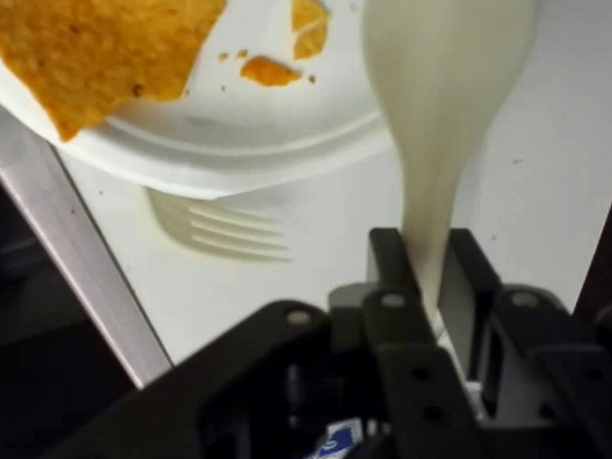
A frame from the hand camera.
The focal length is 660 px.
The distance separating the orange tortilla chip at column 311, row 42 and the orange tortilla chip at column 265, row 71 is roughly 1.5 cm.
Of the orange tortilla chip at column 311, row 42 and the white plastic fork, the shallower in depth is the orange tortilla chip.
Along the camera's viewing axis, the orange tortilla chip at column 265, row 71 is 18.4 cm out.
